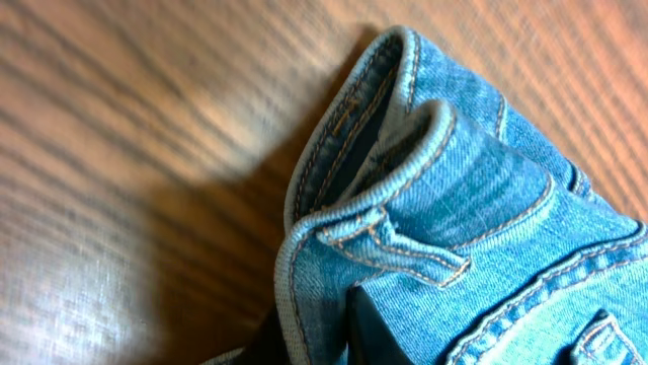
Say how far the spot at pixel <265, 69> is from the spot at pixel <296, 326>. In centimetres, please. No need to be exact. 6 cm.
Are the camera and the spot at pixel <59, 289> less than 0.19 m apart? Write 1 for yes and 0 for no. 1
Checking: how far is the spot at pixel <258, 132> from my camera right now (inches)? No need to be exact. 3 in.
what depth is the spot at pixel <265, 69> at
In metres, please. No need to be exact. 0.08 m.
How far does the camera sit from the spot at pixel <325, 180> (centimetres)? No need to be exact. 9 cm.
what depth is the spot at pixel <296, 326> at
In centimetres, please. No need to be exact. 7 cm.
